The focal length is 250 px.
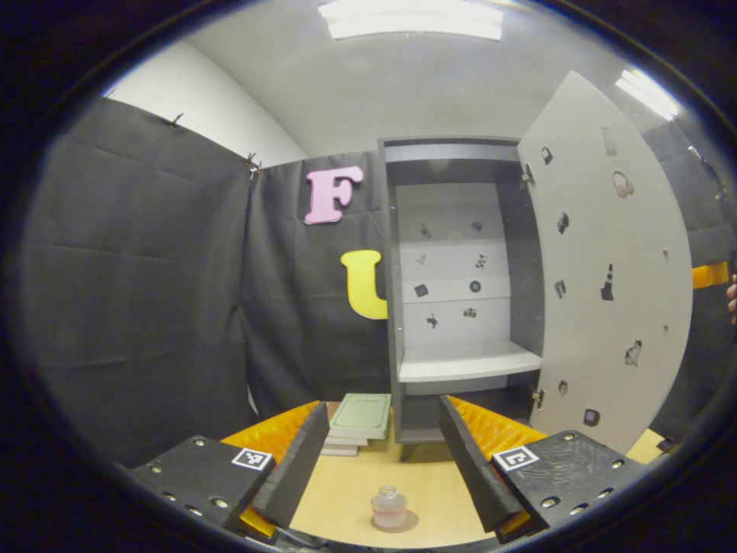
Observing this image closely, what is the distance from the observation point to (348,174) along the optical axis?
111.5 centimetres

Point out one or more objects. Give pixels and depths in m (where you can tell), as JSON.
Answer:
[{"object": "white shelf", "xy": [465, 361], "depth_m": 0.576}, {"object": "small clear bottle", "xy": [388, 507]}, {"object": "pale wooden counter", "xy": [346, 499]}, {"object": "cabinet door", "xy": [607, 276]}]

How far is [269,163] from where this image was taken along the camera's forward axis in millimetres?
2003

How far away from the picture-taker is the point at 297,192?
1126 mm

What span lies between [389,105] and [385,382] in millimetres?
2697

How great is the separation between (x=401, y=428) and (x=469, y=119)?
9.551ft

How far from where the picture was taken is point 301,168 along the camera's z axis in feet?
3.763

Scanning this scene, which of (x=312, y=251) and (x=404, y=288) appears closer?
(x=404, y=288)

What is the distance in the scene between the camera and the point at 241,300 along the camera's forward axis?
1.071 metres

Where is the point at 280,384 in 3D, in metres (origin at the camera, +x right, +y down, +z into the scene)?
(-0.420, 0.571, 0.996)

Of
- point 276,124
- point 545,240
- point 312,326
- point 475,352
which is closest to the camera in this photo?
point 545,240

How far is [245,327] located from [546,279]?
3.900ft

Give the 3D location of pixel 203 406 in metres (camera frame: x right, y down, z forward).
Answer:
(-0.670, 0.581, 0.675)

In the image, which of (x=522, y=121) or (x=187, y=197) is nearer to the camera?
(x=187, y=197)

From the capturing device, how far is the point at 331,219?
1094 millimetres

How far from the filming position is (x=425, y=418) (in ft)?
1.944

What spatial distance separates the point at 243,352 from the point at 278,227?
0.689 meters

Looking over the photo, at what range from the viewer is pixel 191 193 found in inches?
32.28
